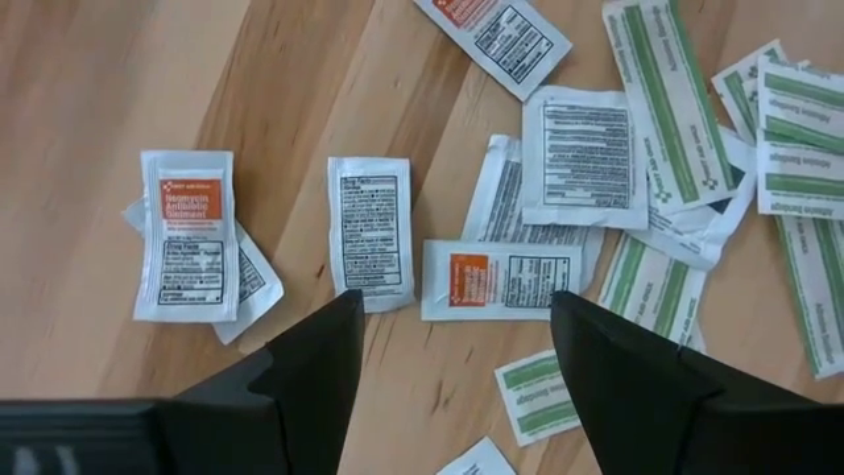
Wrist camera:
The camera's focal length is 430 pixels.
Input: how far forward along the gripper's pointing direction is the orange-labelled packet at (501, 280) relative to the finger tips
Output: 6.0 cm
Input: For alignment with the orange-labelled packet at (501, 280), what lateral step should the arm take?
Output: 2.1 cm right
